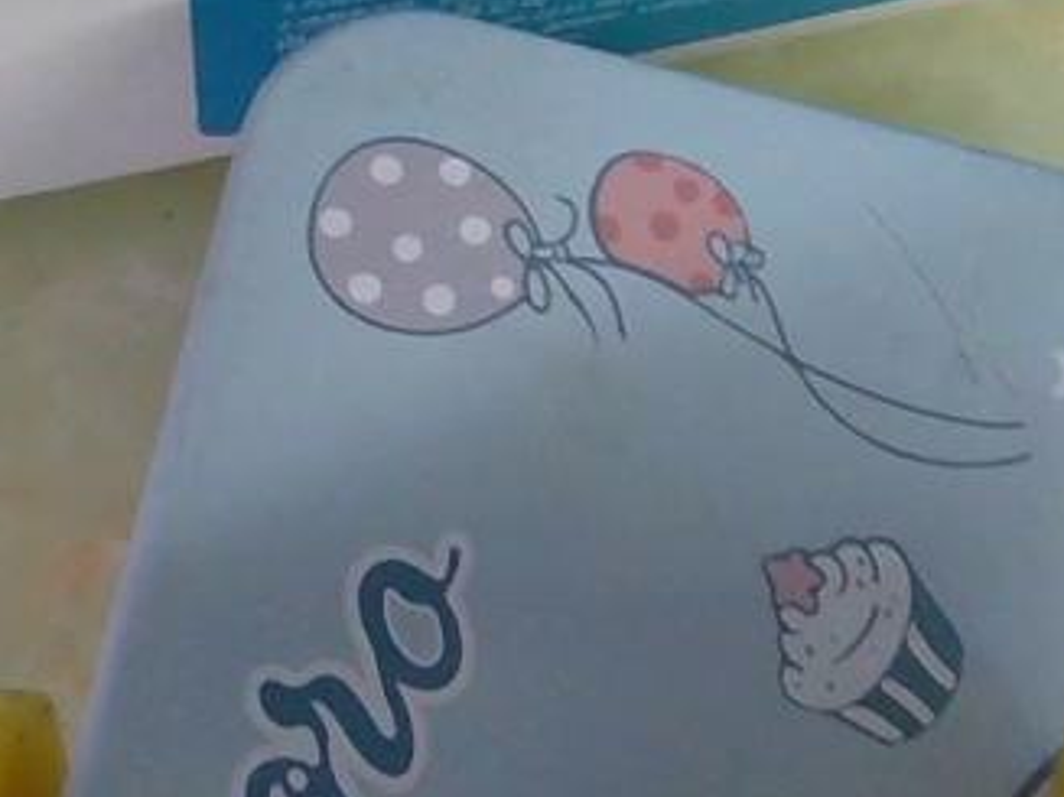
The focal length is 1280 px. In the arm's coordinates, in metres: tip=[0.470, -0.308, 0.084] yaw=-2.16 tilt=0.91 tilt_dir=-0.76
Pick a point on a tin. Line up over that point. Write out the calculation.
Tin: pixel (577, 476)
Spot straight below the gripper: (558, 678)
Gap right in the picture ≈ 0.000 m
Gap up in the picture ≈ 0.013 m
Picture right, in the arm's axes = (cos(yaw), sin(yaw)) = (cos(-2.16), sin(-2.16)) = (-0.556, -0.831)
Picture up, in the arm's axes = (-sin(yaw), cos(yaw)) = (0.831, -0.556)
Move = gap right * picture right + gap up * picture up = 0.000 * (-0.556, -0.831) + 0.013 * (0.831, -0.556) = (0.011, -0.007) m
New position = tip + move = (0.470, -0.308) + (0.011, -0.007) = (0.481, -0.315) m
Distance to move = sqrt(0.011^2 + (-0.007)^2) = 0.013 m
Lined up to begin with (within 0.02 m)? 0.013 < 0.02, so yes
